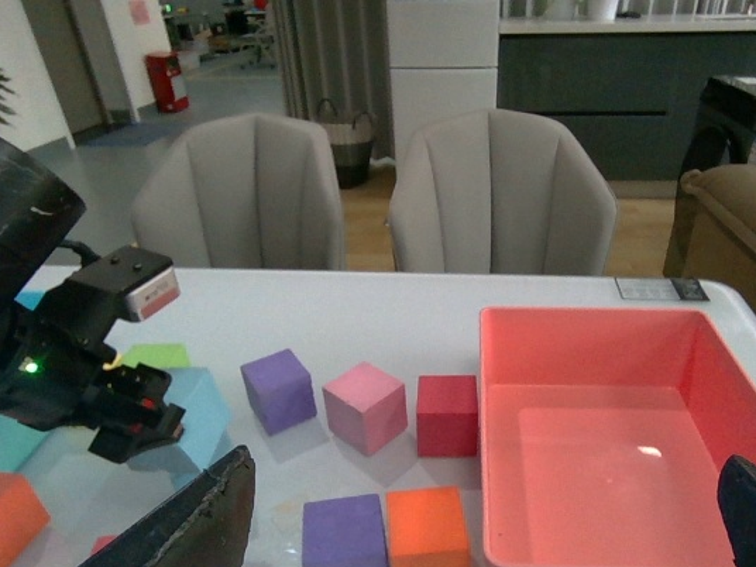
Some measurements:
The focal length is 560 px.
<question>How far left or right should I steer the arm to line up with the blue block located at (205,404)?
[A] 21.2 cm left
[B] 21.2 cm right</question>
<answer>A</answer>
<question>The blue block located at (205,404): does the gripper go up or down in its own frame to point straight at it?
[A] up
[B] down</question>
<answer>B</answer>
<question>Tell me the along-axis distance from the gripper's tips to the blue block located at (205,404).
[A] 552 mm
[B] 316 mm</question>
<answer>B</answer>
